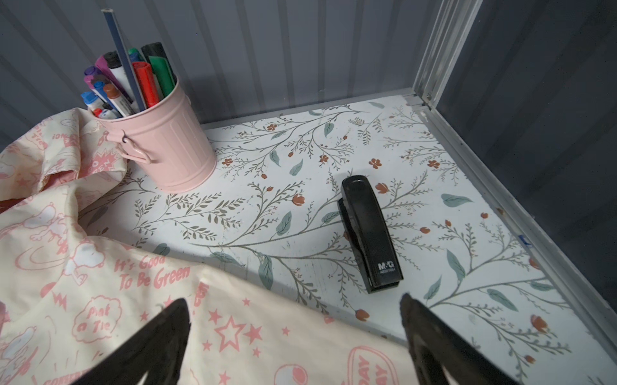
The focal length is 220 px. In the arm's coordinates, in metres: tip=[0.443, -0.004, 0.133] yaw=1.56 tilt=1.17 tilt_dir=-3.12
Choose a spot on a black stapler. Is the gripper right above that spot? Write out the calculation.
Black stapler: at (368, 233)
Spot straight below the gripper: (312, 348)
Gap right in the picture ≈ 0.056 m
Gap up in the picture ≈ 0.080 m
Picture right, in the arm's axes = (cos(yaw), sin(yaw)) = (cos(1.56), sin(1.56)) = (0.011, 1.000)
Picture up, in the arm's axes = (-sin(yaw), cos(yaw)) = (-1.000, 0.011)
Move = gap right · picture right + gap up · picture up = 0.056 · (0.011, 1.000) + 0.080 · (-1.000, 0.011) = (-0.079, 0.057) m
Target = tip + move = (0.443, -0.004) + (-0.079, 0.057) = (0.364, 0.053) m
Distance to move = √((-0.079)² + 0.057²) = 0.097 m
Lined up (within 0.02 m)? 0.097 ≥ 0.02, so no
